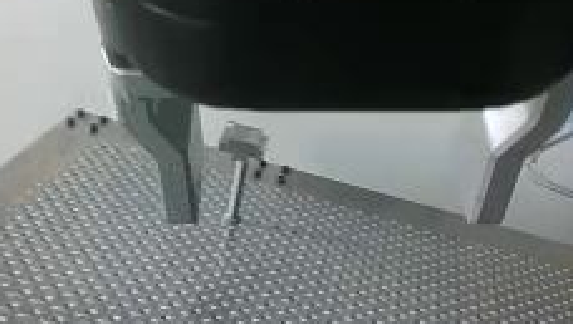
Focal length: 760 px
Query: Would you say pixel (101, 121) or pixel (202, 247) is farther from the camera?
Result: pixel (101, 121)
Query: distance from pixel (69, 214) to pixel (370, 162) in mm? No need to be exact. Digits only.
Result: 786
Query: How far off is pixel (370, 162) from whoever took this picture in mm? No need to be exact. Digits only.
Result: 1453
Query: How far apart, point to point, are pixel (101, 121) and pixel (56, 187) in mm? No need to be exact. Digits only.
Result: 174
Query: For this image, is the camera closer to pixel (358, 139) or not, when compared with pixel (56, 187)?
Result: No.
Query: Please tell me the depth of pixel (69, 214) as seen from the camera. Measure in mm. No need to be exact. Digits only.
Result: 766
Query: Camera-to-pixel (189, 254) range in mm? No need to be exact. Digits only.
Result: 748
